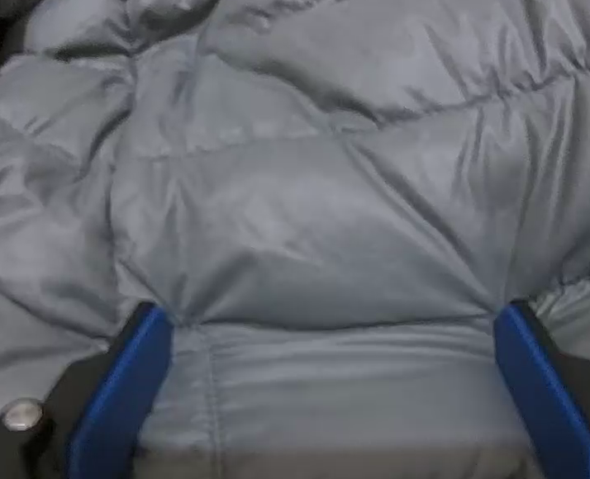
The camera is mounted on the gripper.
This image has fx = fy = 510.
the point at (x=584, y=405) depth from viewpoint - 73 mm
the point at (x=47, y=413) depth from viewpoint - 76 mm
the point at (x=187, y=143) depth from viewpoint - 128 mm
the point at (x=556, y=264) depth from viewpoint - 103 mm
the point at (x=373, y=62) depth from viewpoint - 125 mm
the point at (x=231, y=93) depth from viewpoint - 134 mm
